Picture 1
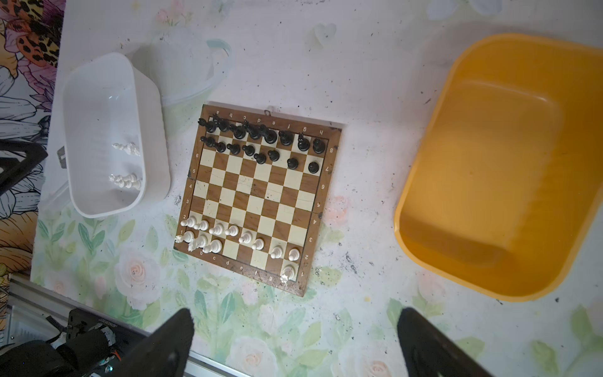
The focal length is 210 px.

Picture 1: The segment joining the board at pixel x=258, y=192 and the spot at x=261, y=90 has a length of 16 centimeters.
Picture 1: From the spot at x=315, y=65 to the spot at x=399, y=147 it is 18 centimeters.
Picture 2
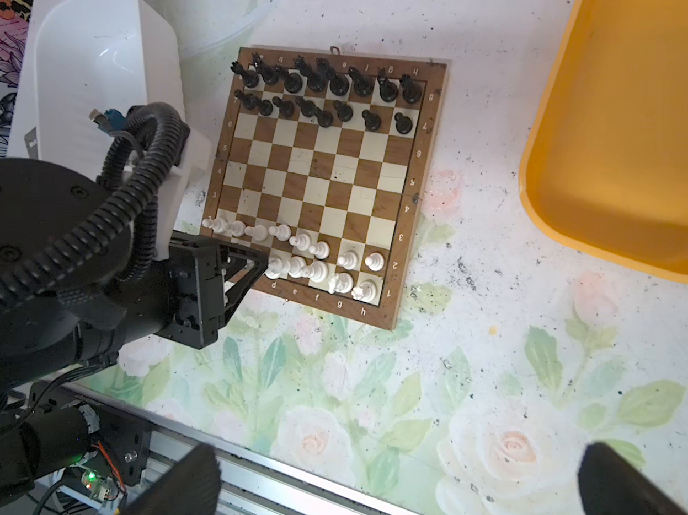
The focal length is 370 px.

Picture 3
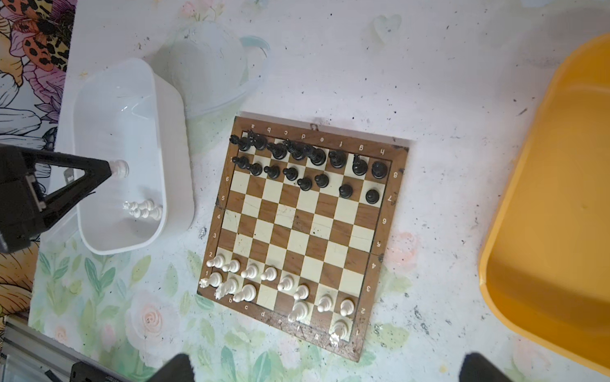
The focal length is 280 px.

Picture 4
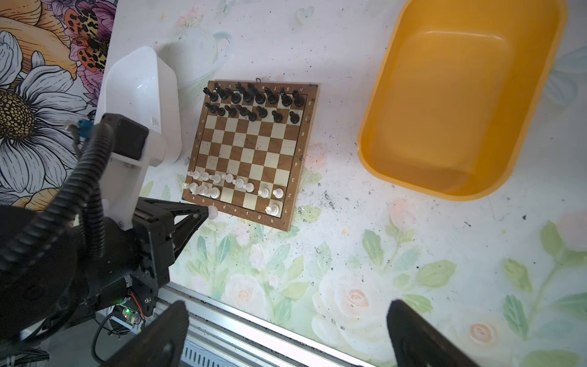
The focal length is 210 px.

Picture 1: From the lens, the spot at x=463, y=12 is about 28 centimeters away.
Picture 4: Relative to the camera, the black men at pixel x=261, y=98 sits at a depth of 38 centimeters.
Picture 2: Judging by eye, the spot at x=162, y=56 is 45 centimeters from the camera.
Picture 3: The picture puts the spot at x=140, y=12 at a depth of 51 centimeters.
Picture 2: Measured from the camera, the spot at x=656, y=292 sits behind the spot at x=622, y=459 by 19 centimeters.
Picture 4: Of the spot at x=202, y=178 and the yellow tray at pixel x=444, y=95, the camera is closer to the yellow tray at pixel x=444, y=95.
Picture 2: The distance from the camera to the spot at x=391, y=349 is 36 centimeters.
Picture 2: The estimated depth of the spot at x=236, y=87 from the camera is 43 centimeters.
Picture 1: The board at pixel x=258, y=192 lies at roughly 33 centimeters from the camera.
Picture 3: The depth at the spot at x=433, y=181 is 31 centimeters.
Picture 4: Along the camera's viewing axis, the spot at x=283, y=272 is 36 centimeters out.
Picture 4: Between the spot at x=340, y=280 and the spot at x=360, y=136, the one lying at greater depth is the spot at x=340, y=280.
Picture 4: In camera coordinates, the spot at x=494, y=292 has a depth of 26 centimeters.
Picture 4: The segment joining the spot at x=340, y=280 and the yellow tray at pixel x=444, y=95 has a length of 30 centimeters.
